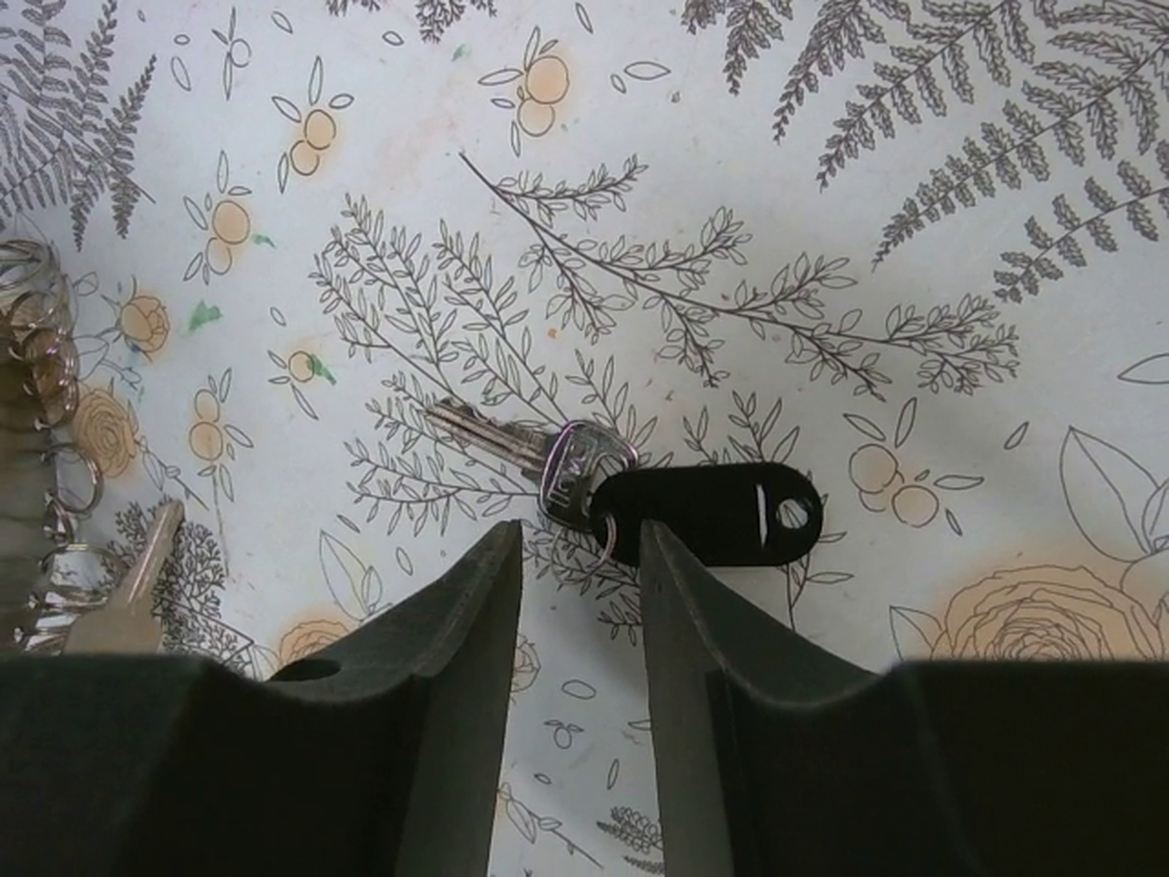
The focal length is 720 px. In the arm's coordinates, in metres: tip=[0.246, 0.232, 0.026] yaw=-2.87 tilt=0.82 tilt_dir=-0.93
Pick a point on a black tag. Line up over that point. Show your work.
Black tag: at (713, 512)
Where the gripper would land: (595, 528)
Offset right in the picture ≈ 0.027 m
Offset up in the picture ≈ 0.006 m
Picture right, in the arm's axes = (cos(yaw), sin(yaw)) = (cos(-2.87), sin(-2.87)) = (-0.963, -0.268)
Picture up, in the arm's axes = (-sin(yaw), cos(yaw)) = (0.268, -0.963)
Move = offset right × picture right + offset up × picture up = 0.027 × (-0.963, -0.268) + 0.006 × (0.268, -0.963) = (-0.024, -0.013) m
New position = tip + move = (0.246, 0.232) + (-0.024, -0.013) = (0.222, 0.219) m
Distance to move = √((-0.024)² + (-0.013)²) = 0.027 m
Lined up before the move (within 0.02 m)? 0.027 ≥ 0.02, so no
